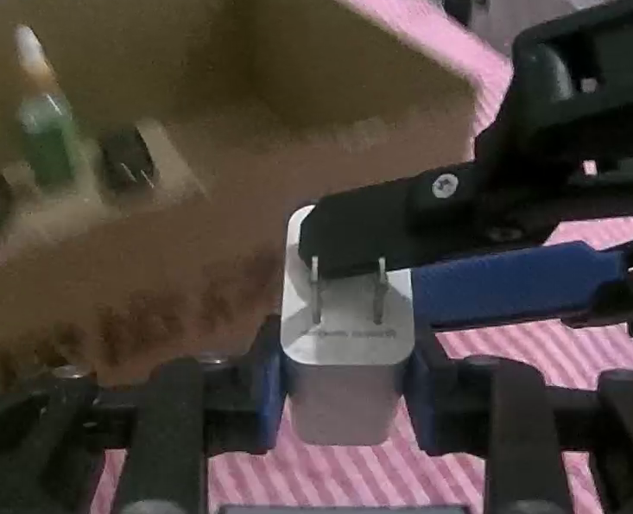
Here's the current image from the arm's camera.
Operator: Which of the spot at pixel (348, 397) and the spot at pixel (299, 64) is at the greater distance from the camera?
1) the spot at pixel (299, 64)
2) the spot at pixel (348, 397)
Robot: 1
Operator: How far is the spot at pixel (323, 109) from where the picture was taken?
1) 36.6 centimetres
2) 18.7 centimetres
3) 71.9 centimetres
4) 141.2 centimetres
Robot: 1
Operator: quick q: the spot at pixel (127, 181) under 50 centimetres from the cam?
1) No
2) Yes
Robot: 2
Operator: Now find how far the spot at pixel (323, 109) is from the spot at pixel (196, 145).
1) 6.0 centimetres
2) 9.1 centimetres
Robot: 2
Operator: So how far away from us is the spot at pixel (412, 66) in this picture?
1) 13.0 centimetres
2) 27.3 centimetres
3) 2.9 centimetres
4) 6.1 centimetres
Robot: 2
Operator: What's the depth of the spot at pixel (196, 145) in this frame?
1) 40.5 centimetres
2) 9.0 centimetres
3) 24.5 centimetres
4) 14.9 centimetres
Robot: 1
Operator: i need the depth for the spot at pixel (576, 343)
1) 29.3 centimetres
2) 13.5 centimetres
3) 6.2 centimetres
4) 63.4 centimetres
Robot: 1
